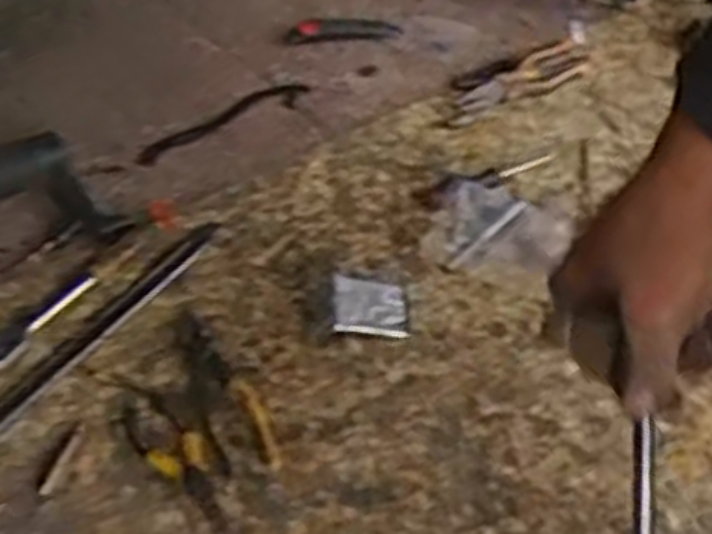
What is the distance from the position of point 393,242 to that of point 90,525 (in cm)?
46.5

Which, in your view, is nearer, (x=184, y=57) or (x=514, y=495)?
(x=514, y=495)

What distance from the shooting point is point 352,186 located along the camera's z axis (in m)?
1.283

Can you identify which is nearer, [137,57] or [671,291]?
[671,291]

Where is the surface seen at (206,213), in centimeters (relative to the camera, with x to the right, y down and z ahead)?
(-17.0, -6.0, 122.2)

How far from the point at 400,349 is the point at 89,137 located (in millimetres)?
509

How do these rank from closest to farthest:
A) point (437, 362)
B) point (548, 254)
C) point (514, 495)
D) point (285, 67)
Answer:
1. point (514, 495)
2. point (437, 362)
3. point (548, 254)
4. point (285, 67)

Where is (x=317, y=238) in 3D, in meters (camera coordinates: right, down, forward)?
(-0.043, -0.032, 1.206)

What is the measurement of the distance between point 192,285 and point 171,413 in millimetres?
179

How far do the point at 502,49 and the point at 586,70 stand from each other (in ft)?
0.416

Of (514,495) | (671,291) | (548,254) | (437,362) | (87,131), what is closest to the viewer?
(671,291)

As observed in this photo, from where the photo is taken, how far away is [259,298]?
113.2 cm

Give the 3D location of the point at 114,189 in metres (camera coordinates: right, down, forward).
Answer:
(-0.281, -0.090, 1.254)

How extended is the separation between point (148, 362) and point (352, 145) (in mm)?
426

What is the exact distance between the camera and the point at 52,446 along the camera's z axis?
3.246 ft

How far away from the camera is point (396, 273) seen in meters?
1.172

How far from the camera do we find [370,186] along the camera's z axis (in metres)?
1.286

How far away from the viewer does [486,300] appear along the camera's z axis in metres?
1.154

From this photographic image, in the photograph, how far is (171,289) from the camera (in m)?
1.139

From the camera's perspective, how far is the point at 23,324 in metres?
1.074

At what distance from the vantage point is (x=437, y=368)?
1071 millimetres

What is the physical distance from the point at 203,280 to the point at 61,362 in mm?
179
